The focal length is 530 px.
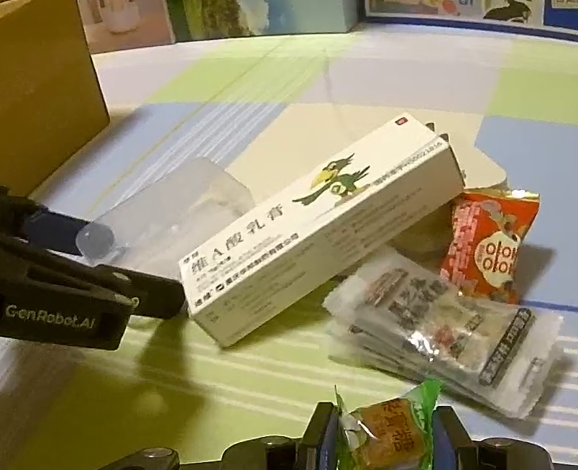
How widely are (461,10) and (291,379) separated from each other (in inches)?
16.53

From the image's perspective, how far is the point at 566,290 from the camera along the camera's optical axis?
0.214 m

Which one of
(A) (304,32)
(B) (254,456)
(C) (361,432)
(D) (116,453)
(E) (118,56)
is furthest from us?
(E) (118,56)

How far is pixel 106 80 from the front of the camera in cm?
53.0

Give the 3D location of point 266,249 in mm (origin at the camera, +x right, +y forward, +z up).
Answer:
(-9, 216, -6)

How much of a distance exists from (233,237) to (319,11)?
0.358m

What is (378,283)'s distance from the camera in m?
0.211

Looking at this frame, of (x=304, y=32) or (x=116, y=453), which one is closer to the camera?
(x=116, y=453)

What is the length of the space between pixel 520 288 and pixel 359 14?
39.4cm

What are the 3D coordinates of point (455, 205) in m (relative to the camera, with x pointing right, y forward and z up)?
(0.071, 0.224, 0.013)

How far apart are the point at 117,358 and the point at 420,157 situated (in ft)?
0.522

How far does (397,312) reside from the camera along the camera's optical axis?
19.7 cm

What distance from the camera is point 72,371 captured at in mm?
232

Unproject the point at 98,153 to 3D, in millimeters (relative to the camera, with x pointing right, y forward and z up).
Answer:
(-149, 399, 64)

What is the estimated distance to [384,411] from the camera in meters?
0.135

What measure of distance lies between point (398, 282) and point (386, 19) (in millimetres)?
397

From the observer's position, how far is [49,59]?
36.2cm

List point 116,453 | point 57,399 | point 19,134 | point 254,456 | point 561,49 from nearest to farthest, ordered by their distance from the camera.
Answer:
point 254,456 < point 116,453 < point 57,399 < point 19,134 < point 561,49

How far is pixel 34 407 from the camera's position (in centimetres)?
21.9

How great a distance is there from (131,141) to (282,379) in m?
0.263

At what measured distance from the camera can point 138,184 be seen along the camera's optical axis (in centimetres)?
34.9

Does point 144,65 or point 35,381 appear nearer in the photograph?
point 35,381

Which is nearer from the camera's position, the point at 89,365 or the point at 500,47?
the point at 89,365
